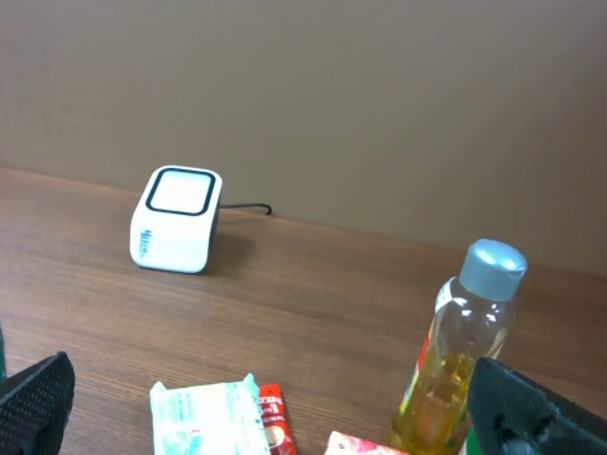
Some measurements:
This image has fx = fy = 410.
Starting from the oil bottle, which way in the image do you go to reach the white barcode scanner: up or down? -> up
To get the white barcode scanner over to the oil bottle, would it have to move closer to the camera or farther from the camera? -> closer
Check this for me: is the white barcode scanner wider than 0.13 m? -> Nope.
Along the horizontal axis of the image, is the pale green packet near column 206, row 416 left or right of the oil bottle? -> left
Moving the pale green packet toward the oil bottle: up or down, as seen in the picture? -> up
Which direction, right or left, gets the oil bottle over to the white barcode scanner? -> left
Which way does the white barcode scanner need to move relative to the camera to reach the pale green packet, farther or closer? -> closer
